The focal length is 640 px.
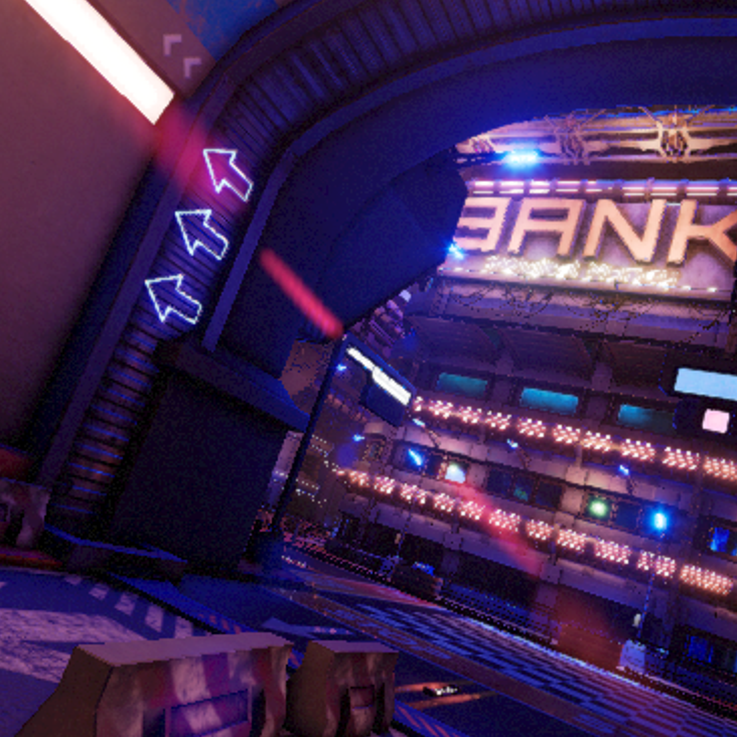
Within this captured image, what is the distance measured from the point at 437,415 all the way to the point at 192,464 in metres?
22.5

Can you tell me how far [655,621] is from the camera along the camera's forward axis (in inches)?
1057

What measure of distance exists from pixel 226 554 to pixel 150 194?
7.74 m

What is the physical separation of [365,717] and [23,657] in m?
3.29

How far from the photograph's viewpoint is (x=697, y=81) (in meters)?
12.6

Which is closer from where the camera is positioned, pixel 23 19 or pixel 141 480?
pixel 23 19

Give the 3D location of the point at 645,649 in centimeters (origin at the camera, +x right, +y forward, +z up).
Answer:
(1108, 2511, -1126)

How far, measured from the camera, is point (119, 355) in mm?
11761

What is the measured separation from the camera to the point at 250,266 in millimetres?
14252

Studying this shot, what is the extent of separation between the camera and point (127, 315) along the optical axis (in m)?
11.5

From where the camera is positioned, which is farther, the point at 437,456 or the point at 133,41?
the point at 437,456

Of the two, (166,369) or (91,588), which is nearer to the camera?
(91,588)

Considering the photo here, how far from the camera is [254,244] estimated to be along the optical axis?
545 inches

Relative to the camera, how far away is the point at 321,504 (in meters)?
67.8

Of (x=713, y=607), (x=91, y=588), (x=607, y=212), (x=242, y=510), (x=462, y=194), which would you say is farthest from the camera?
(x=607, y=212)

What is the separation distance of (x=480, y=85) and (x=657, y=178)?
1104 inches

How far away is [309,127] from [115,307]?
5.71m

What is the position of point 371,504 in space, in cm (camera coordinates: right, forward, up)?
(19, 3451, -738)

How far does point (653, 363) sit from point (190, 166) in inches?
904

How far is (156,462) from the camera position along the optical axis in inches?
485

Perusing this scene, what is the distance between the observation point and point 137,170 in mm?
12185

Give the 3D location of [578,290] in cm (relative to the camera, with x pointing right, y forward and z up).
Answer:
(1085, 3305, 393)

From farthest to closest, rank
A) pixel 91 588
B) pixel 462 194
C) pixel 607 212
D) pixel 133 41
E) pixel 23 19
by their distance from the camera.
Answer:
pixel 607 212 → pixel 462 194 → pixel 133 41 → pixel 23 19 → pixel 91 588
